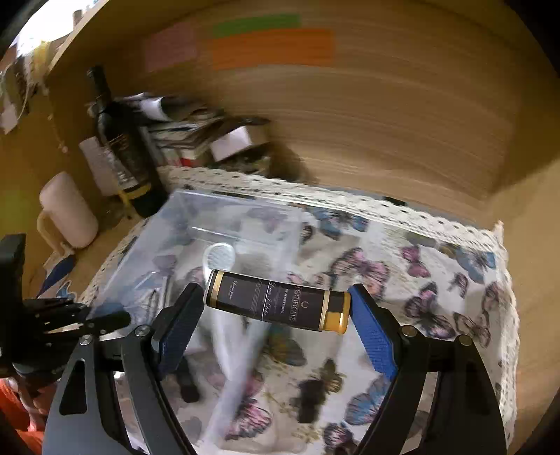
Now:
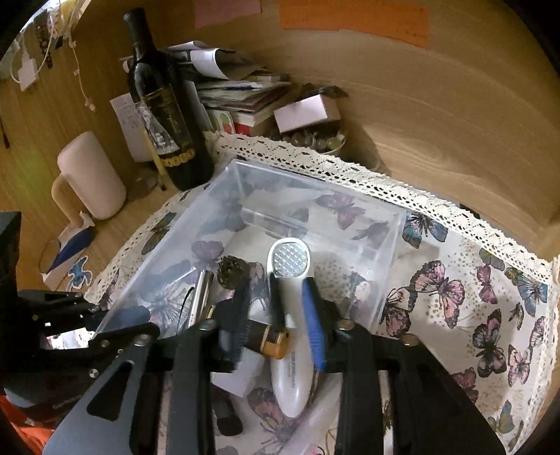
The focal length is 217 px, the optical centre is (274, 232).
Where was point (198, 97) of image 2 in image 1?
[150, 139]
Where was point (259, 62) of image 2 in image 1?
[199, 101]
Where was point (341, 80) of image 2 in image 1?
[265, 108]
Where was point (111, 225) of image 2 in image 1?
[88, 252]
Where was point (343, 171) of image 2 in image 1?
[268, 186]
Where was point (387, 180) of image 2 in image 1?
[306, 188]
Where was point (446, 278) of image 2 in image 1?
[367, 261]
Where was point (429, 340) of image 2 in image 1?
hidden
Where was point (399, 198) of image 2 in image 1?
[319, 201]
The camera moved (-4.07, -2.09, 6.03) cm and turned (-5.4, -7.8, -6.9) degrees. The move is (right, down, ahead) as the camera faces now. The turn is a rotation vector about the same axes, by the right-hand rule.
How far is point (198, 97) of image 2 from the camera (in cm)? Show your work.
Match in image 1: (150, 139)
Lens distortion: too large to triangulate
Estimated depth ≈ 23.2 cm
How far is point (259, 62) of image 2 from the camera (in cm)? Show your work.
Match in image 1: (199, 101)
Lens distortion: too large to triangulate
Estimated depth ≈ 27.4 cm
